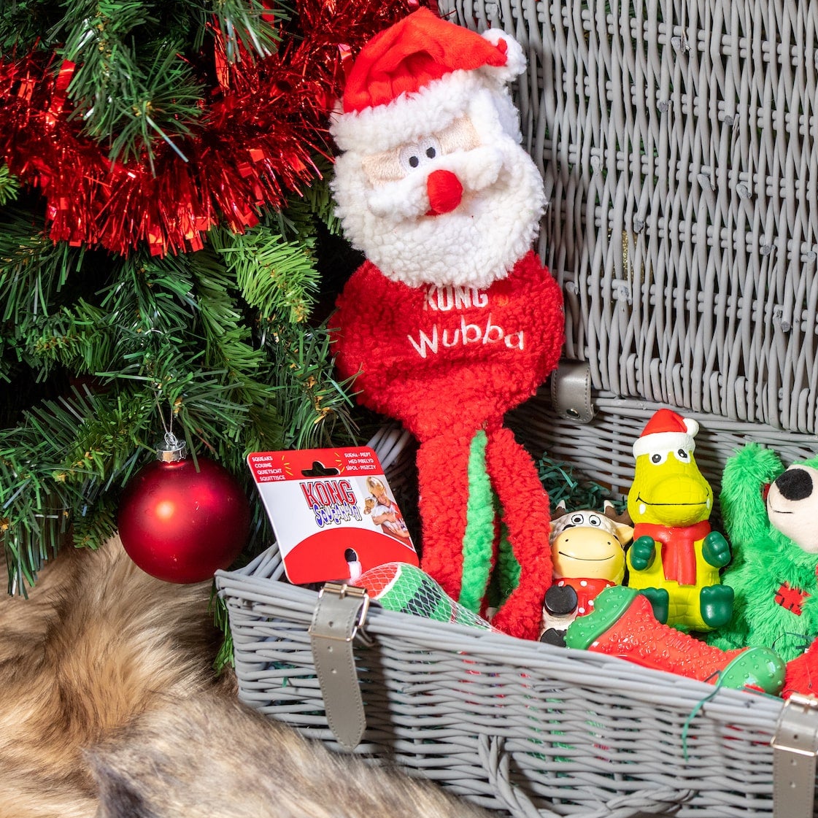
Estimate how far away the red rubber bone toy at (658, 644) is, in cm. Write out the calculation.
Edge pixels: (570, 624), (784, 680)
Actual size ≈ 14.2 cm
Size in the image = √((784 - 570)² + (680 - 624)²) = 221 px
Focal length ≈ 2890 px
Distance = focal length · actual size / size in the image = 2890 · 14.2 / 221 = 185.7 cm
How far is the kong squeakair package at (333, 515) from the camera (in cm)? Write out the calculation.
Edge pixels: (310, 449), (356, 578)
Actual size ≈ 8.8 cm
Size in the image = √((356 - 310)² + (578 - 449)²) = 137 px
Distance = focal length · actual size / size in the image = 2890 · 8.8 / 137 = 185.6 cm
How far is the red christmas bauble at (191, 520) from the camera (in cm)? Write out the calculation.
Edge pixels: (118, 520), (249, 520)
Actual size ≈ 8.4 cm
Size in the image = 249 - 118 = 131 px
Distance = focal length · actual size / size in the image = 2890 · 8.4 / 131 = 185.3 cm
